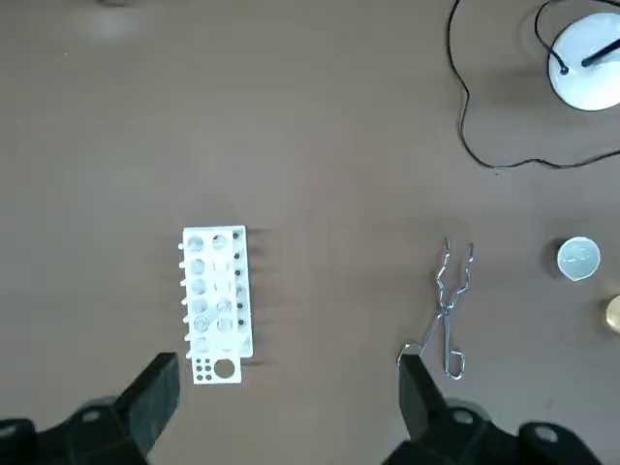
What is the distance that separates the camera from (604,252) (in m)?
0.60

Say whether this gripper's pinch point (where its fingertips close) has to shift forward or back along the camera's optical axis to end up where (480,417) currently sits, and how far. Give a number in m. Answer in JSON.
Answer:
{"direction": "back", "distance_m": 0.062}

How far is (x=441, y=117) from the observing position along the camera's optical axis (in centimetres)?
58.6

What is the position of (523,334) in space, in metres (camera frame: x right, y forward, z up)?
(0.351, 0.618, -0.160)

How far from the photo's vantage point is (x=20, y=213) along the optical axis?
0.62 metres

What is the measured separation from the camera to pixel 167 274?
2.044 feet

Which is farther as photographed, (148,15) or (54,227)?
(54,227)

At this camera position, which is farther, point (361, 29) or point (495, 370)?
point (495, 370)

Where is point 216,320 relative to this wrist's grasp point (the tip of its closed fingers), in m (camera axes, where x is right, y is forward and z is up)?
(-0.127, 0.379, -0.067)

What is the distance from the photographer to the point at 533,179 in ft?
1.94

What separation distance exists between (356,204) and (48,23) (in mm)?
561

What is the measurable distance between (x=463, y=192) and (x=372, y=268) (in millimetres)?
189

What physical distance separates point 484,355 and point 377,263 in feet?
0.78

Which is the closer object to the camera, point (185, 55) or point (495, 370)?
point (185, 55)

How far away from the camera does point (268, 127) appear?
1.950 ft

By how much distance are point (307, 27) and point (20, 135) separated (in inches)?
19.43

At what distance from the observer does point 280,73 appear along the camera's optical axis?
1.921 feet

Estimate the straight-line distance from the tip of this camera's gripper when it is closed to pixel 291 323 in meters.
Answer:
0.48

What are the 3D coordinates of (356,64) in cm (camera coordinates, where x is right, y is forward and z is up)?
(6.9, 58.1, 26.9)

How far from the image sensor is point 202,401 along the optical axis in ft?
2.11

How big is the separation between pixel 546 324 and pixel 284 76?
585 millimetres

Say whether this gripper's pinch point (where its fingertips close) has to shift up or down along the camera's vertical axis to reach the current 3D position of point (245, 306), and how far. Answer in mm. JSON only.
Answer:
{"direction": "down", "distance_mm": 62}

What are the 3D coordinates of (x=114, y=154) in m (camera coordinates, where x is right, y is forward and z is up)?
(-0.319, 0.605, 0.135)

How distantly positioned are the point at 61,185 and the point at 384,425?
67.4 centimetres

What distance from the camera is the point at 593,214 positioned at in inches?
23.41
